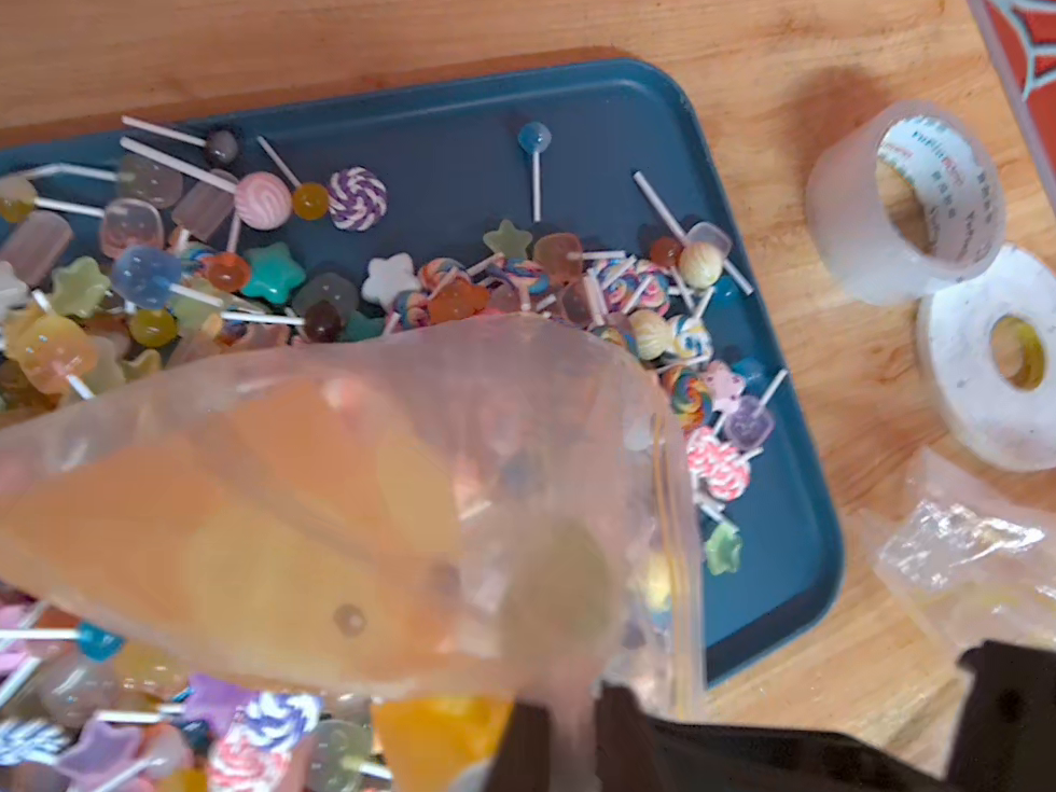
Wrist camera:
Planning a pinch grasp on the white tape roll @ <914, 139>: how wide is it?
Looks like 10.3 cm.
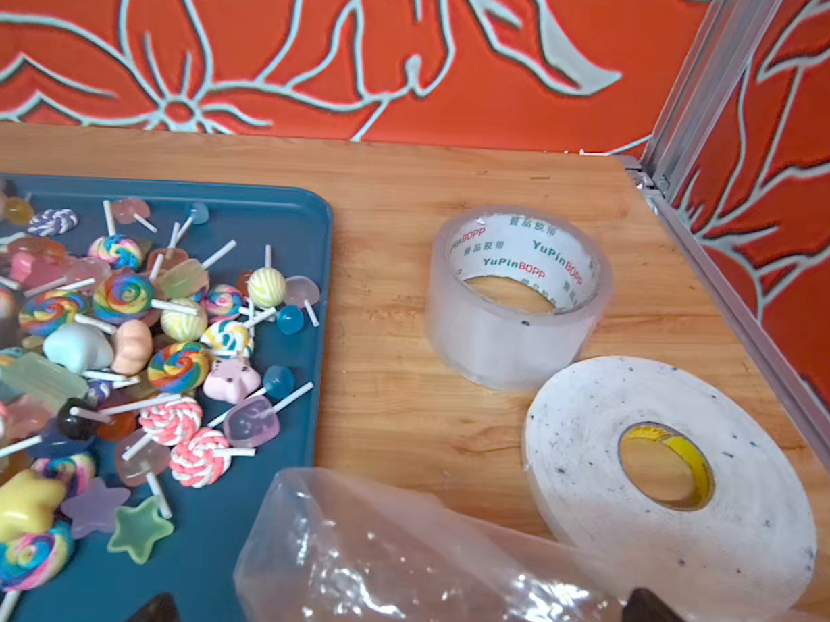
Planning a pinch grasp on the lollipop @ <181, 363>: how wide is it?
Looks like 2.6 cm.
